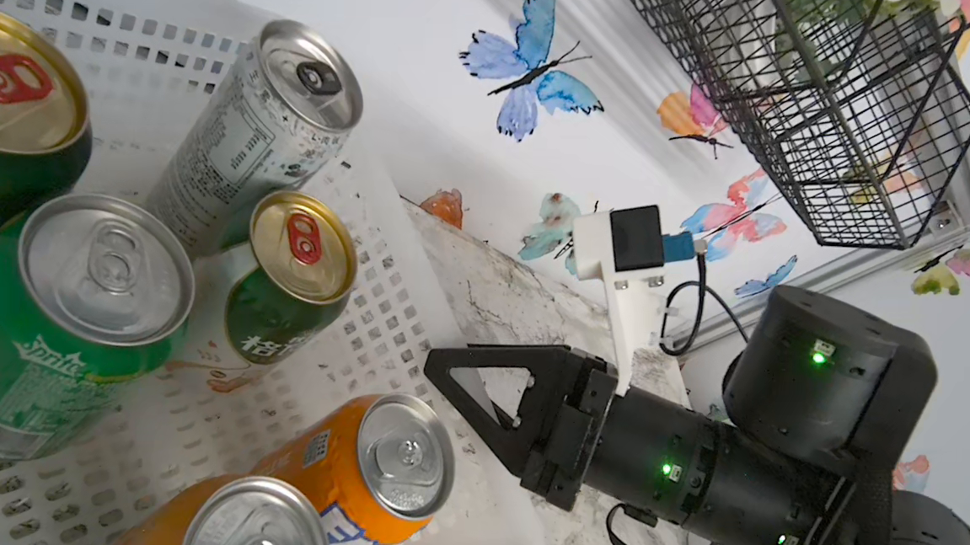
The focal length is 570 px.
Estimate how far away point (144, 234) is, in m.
0.210
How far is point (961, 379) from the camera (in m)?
0.663
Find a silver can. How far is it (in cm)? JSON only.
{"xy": [280, 115], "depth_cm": 24.5}
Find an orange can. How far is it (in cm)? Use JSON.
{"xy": [370, 463], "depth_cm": 23.2}
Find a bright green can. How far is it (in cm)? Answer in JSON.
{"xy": [77, 295], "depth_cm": 18.3}
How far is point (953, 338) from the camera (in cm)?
67.7
